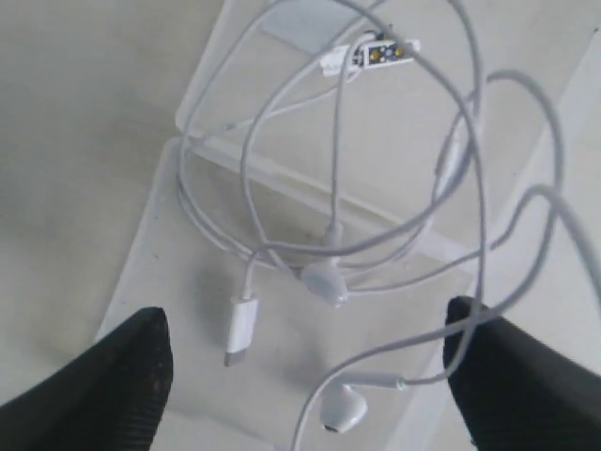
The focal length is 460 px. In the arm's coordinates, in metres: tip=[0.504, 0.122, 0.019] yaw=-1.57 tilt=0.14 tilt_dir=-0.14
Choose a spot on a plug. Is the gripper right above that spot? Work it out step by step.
Plug: at (239, 331)
Spot straight below the gripper: (299, 283)
Offset right in the picture ~ -0.020 m
Offset up in the picture ~ -0.018 m
Picture right, in the arm's axes = (cos(yaw), sin(yaw)) = (cos(-1.57), sin(-1.57)) = (0.001, -1.000)
Picture up, in the arm's axes = (-sin(yaw), cos(yaw)) = (1.000, 0.001)
Move = offset right * picture right + offset up * picture up = -0.020 * (0.001, -1.000) + (-0.018) * (1.000, 0.001) = (-0.018, 0.020) m
Goal = tip + move = (0.504, 0.122) + (-0.018, 0.020) = (0.486, 0.142) m
Length of the move = sqrt((-0.018)**2 + 0.020**2) = 0.027 m
Lined up (within 0.02 m)? 0.027 >= 0.02, so no
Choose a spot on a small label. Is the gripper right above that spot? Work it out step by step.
Small label: at (376, 55)
Spot straight below the gripper: (299, 283)
Offset right in the picture ~ 0.022 m
Offset up in the picture ~ 0.074 m
Picture right, in the arm's axes = (cos(yaw), sin(yaw)) = (cos(-1.57), sin(-1.57)) = (0.001, -1.000)
Picture up, in the arm's axes = (-sin(yaw), cos(yaw)) = (1.000, 0.001)
Move = offset right * picture right + offset up * picture up = 0.022 * (0.001, -1.000) + 0.074 * (1.000, 0.001) = (0.074, -0.022) m
Goal = tip + move = (0.504, 0.122) + (0.074, -0.022) = (0.578, 0.100) m
Length of the move = sqrt(0.074**2 + (-0.022)**2) = 0.077 m
Lined up (within 0.02 m)? 0.077 >= 0.02, so no
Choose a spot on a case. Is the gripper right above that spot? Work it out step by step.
Case: at (151, 282)
Spot straight below the gripper: (299, 283)
Offset right in the picture ~ -0.050 m
Offset up in the picture ~ -0.001 m
Picture right, in the arm's axes = (cos(yaw), sin(yaw)) = (cos(-1.57), sin(-1.57)) = (0.001, -1.000)
Picture up, in the arm's axes = (-sin(yaw), cos(yaw)) = (1.000, 0.001)
Move = offset right * picture right + offset up * picture up = -0.050 * (0.001, -1.000) + (-0.001) * (1.000, 0.001) = (-0.001, 0.050) m
Goal = tip + move = (0.504, 0.122) + (-0.001, 0.050) = (0.503, 0.172) m
Length of the move = sqrt((-0.001)**2 + 0.050**2) = 0.050 m
Lined up (within 0.02 m)? 0.050 >= 0.02, so no
